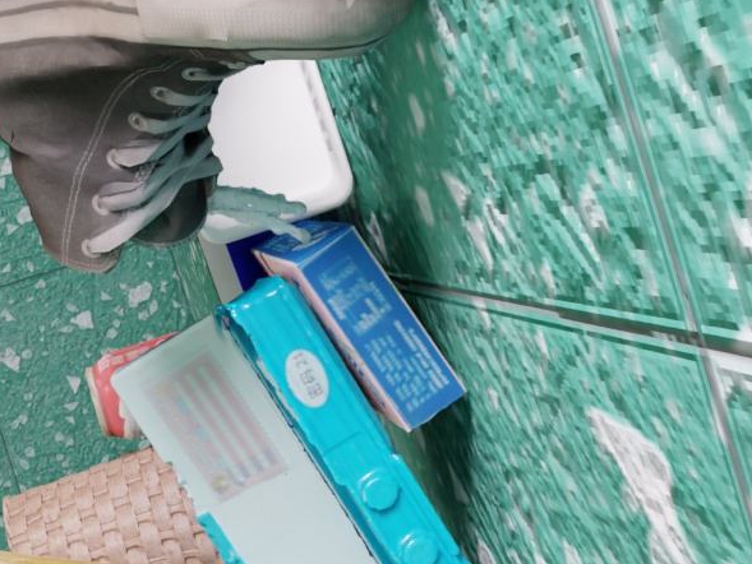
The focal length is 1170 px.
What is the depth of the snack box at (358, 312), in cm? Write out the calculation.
Edge pixels: (301, 223), (442, 410)
Actual size: about 11.1 cm
Size in the image = sqrt((442 - 301)^2 + (410 - 223)^2) = 234 px
Depth = focal length * actual size / size in the image = 1170 * 11.1 / 234 = 55.5 cm
